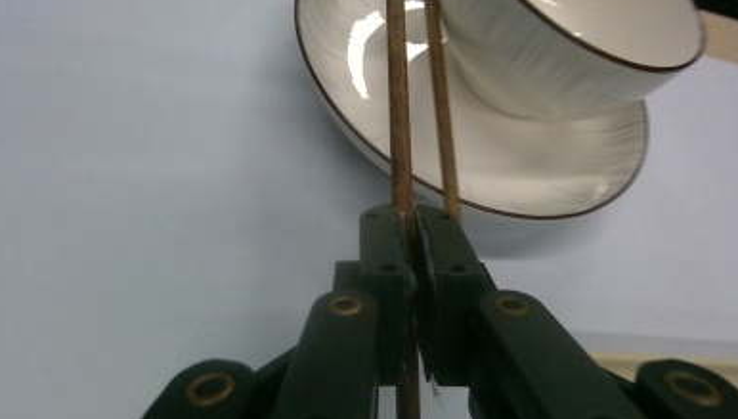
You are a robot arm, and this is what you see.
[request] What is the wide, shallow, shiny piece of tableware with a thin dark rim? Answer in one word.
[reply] Plate
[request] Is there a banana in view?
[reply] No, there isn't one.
[request] camera to the glossy white plate @ (x=534, y=165) distance pls
In m, please. A rough figure will do.
[reply] 0.21 m.
[request] Based on this photo, what's the distance between pixel (x=450, y=343) and the spot @ (x=570, y=50)? In m, please. A rough figure will do.
[reply] 0.12 m.
[request] Which of the spot @ (x=570, y=50) and pixel (x=331, y=194) is at the front, depth-wise?
[reply] The spot @ (x=570, y=50).
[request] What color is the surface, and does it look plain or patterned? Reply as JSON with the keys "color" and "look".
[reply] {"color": "white", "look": "plain"}
